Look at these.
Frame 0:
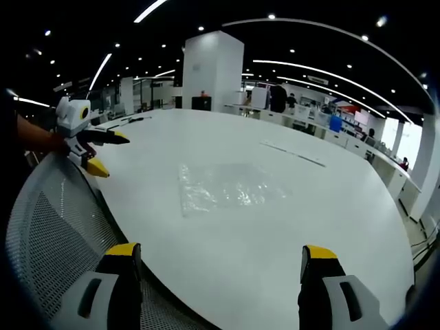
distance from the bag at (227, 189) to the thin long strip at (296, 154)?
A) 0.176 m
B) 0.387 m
B
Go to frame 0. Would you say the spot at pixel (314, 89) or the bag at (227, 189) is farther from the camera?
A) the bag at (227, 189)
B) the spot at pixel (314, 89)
B
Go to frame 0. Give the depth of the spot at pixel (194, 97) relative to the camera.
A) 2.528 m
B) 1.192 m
A
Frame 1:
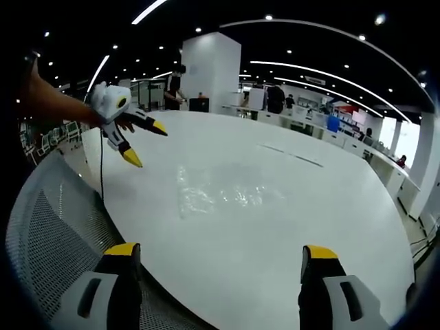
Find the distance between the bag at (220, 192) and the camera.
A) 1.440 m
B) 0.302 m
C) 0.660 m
B
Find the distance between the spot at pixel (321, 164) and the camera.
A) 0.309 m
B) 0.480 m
B
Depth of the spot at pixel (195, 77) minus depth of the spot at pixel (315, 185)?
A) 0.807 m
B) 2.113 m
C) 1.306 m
B
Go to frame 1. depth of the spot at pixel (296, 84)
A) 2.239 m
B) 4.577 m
B
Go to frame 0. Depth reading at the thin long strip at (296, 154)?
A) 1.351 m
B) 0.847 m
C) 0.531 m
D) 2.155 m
C
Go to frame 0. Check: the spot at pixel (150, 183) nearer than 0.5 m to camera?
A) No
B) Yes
B
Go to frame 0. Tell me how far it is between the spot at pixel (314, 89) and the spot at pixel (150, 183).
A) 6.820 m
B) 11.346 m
A
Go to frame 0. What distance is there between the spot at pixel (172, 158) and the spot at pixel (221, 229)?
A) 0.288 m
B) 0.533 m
A
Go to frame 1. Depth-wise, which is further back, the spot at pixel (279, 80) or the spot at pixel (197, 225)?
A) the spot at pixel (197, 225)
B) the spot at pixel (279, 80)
B
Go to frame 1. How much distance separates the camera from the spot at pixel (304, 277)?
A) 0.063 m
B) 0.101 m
A
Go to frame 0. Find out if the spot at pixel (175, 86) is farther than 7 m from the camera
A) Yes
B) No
B
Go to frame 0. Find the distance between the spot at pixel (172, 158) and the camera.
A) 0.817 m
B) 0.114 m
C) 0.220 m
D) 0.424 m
D
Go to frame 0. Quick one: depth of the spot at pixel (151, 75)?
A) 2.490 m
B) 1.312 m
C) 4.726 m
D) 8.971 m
C
